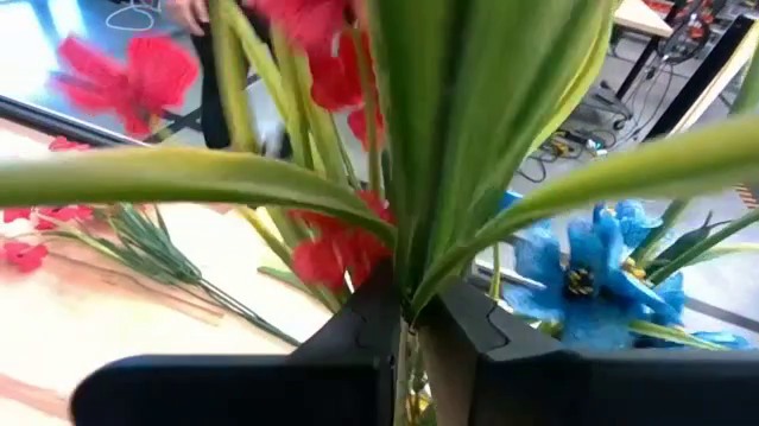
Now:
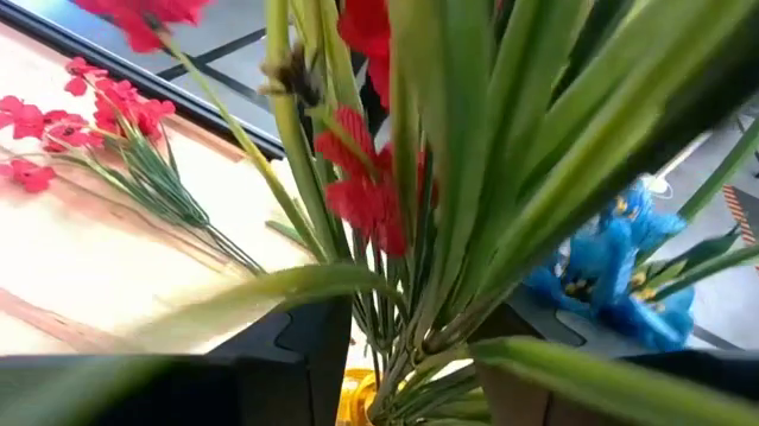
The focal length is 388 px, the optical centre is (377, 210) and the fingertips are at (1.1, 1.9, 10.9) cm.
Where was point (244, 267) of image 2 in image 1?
[239, 316]
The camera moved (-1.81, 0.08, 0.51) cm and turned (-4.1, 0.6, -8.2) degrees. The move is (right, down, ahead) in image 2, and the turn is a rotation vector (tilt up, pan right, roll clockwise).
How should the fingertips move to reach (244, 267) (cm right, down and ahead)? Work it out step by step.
Same point in image 1: (239, 316)
Lens distortion: small
Without the rotation = (239, 316) rotated by (4.1, -0.6, 8.2) degrees = (225, 266)
Disparity in x = 225 - 244 = -19 px
Pixels from centre = 225 - 377 = -152 px
Depth = (focal length * move right - pixels from centre * move ahead) / disparity = (388 * (-1.81) - (-152) * 0.51) / (-19) = (-702.28 - (-77.52)) / (-19) = -624.76 / (-19) = 32.9 cm
Right of the camera ~ -11.4 cm
Down from the camera ~ 4.8 cm
From the fingertips = (right, down, depth) - fingertips = (-11.4, 4.8, 32.9) - (1.1, 1.9, 10.9) = (-12.5, 2.9, 22.0) cm
Would closing now pinch that exact spot? no
